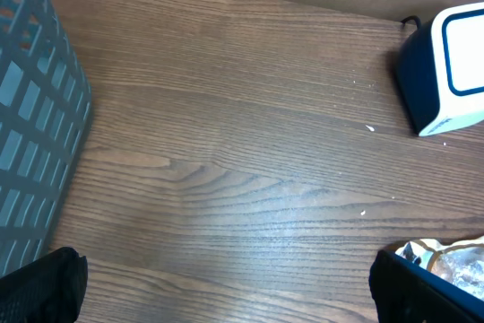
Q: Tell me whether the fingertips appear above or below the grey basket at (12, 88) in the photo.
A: below
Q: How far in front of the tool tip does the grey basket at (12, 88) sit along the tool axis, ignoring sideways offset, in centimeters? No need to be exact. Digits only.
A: 11
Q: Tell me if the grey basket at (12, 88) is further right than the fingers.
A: no
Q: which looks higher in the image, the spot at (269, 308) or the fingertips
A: the fingertips
